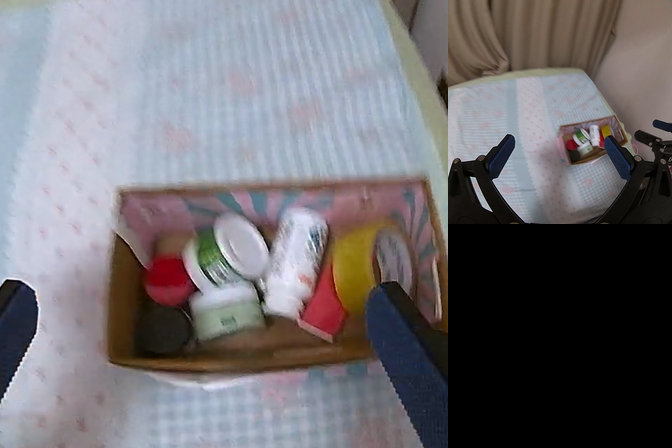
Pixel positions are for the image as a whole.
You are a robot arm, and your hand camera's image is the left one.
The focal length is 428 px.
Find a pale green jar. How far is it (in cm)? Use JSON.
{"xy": [226, 313], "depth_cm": 38.5}
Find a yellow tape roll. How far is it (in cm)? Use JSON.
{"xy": [364, 269], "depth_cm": 36.3}
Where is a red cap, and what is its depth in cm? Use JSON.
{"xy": [167, 278], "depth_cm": 42.4}
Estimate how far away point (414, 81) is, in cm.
56.0
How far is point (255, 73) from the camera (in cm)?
58.8
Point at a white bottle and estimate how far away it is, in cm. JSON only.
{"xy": [294, 261], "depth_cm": 39.9}
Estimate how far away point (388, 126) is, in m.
0.520
